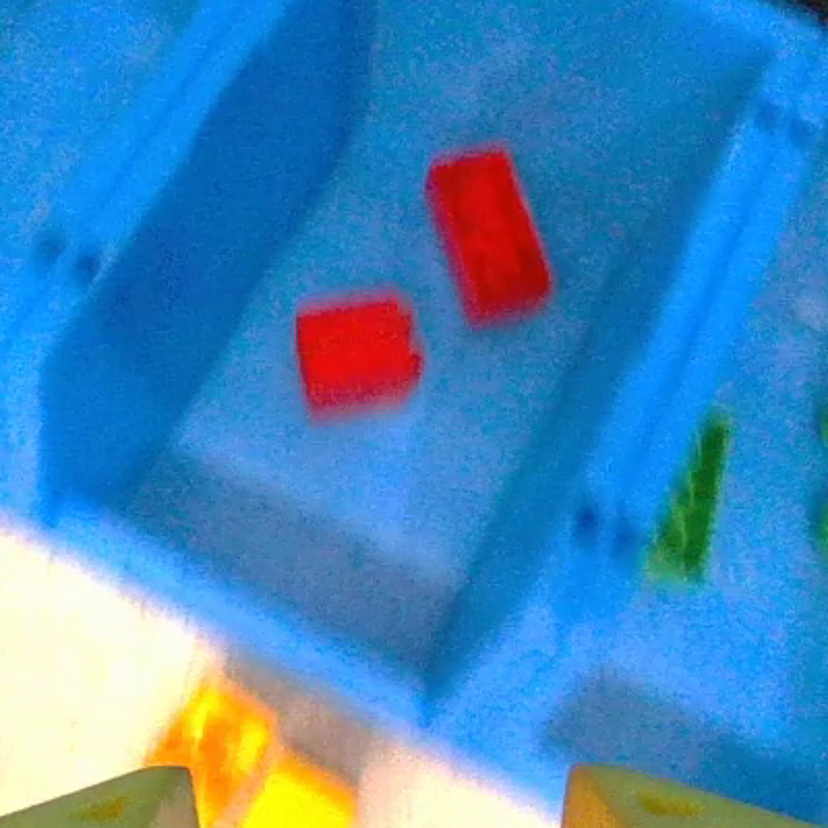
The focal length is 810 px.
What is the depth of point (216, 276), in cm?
27.7
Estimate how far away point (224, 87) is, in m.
0.221
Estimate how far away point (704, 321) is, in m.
0.213
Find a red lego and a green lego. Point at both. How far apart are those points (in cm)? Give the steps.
Red lego: pixel (481, 216), depth: about 31.3 cm
Green lego: pixel (679, 553), depth: about 28.9 cm
Difference in the image plane: about 14.6 cm
Depth difference = 31.3 - 28.9 = 2.4 cm
Distance = sqrt(difference in the image plane^2 + depth difference^2) = sqrt(14.6^2 + 2.4^2) = 14.8 cm
